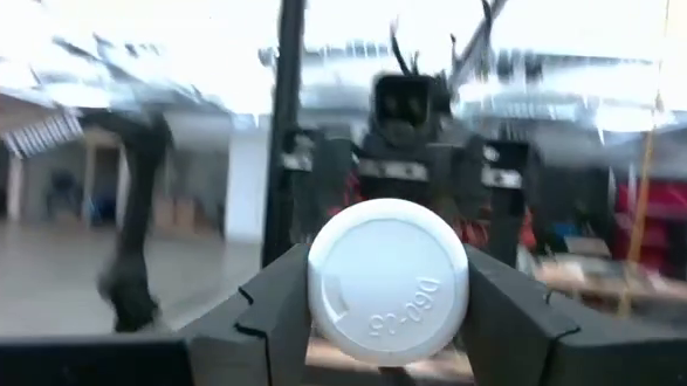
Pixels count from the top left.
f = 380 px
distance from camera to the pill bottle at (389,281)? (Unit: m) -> approx. 0.090 m
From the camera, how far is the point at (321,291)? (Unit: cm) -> approx. 9.0 cm
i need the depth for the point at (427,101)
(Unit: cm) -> approx. 28.7 cm
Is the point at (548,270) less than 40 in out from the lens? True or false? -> false
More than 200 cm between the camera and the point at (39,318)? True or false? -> true
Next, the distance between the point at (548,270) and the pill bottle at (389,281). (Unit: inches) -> approx. 96.0 in
